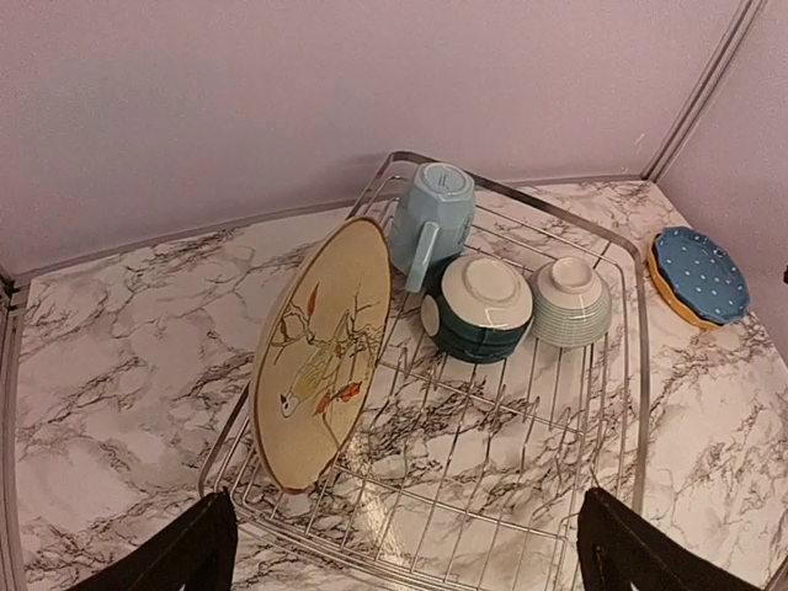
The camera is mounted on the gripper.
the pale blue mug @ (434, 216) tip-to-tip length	130 millimetres
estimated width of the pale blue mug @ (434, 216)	74 millimetres
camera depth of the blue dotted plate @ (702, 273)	559 millimetres
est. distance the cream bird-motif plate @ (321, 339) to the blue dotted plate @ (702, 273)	617 millimetres
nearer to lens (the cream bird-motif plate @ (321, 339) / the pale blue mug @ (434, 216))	the cream bird-motif plate
